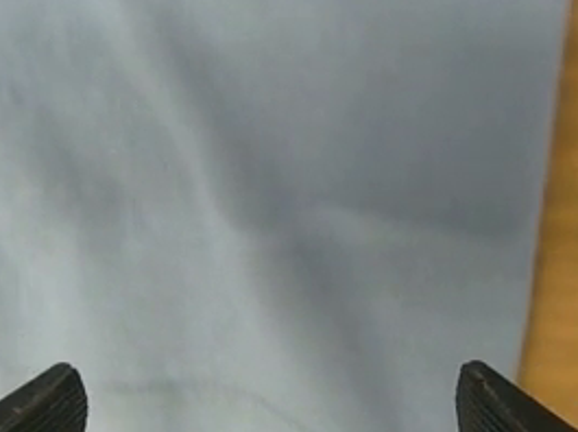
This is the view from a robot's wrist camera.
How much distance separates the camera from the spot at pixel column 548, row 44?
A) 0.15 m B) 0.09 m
A)

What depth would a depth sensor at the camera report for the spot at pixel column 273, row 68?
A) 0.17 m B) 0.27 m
A)

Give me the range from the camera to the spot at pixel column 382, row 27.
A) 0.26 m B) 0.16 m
B)

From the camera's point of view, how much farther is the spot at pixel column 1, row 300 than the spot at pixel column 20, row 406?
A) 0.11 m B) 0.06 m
A)

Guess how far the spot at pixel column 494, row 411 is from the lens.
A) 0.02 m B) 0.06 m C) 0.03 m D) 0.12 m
D)

